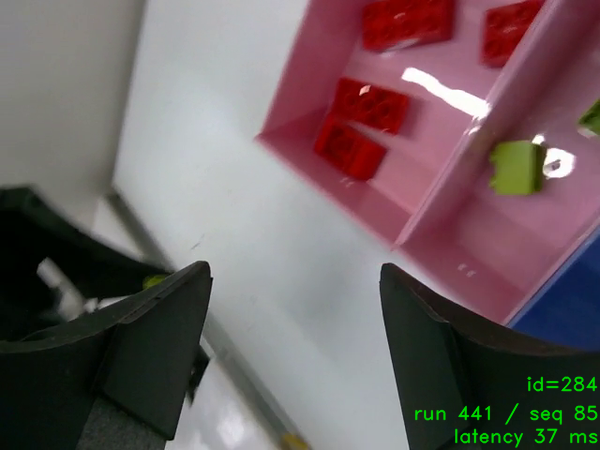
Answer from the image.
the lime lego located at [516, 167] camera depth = 216 mm.
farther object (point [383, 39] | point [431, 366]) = Point [383, 39].
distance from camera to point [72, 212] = 667 mm.
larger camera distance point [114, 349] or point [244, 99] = Point [244, 99].
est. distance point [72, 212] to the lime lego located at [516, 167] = 714 mm.
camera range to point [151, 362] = 95 mm.
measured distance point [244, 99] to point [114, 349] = 376 mm.
